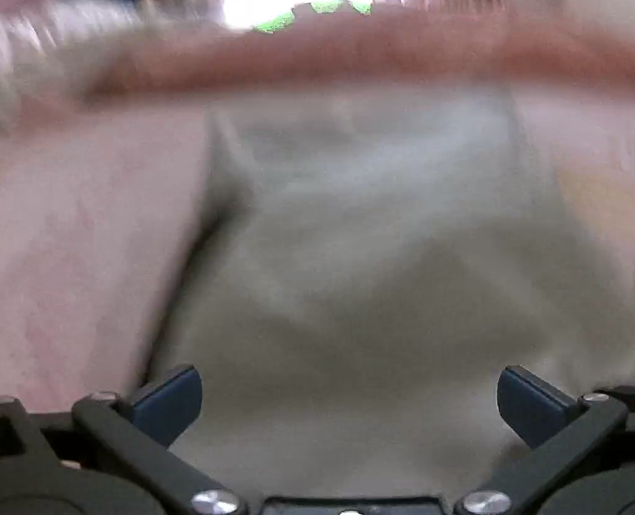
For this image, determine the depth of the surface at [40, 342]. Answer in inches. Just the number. 10.7
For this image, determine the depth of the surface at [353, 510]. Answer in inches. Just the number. 2.4
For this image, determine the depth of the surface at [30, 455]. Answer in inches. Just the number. 2.7
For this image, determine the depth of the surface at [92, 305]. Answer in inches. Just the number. 12.0
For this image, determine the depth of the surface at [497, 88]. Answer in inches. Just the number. 32.2
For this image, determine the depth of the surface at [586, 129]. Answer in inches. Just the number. 24.1
